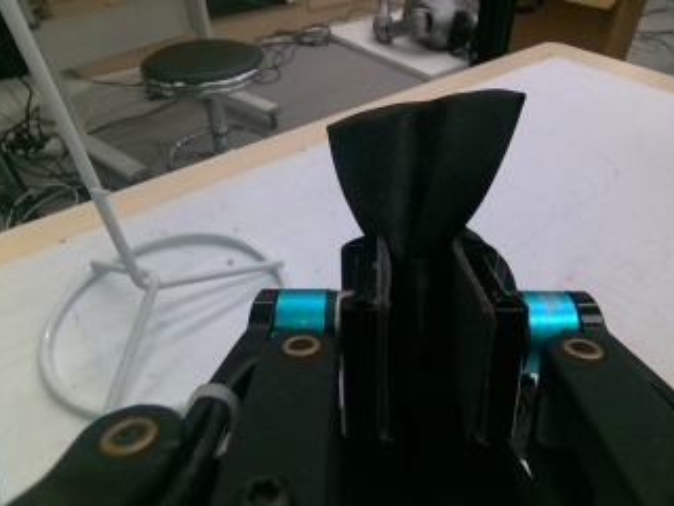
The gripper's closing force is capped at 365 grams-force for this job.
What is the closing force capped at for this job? The closing force is capped at 365 grams-force.
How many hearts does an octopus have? An octopus has three hearts.
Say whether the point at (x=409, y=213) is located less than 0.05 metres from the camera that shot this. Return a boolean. false
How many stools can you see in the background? Just one.
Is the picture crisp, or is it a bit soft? It's a bit soft and grainy, with little fine detail in the dark areas.
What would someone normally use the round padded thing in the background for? It's a stool, so it's normally used for sitting on.
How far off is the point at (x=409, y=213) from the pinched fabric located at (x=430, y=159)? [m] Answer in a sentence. The straight-line distance between the pinched fabric located at (x=430, y=159) and the point at (x=409, y=213) is 0.011 metres.
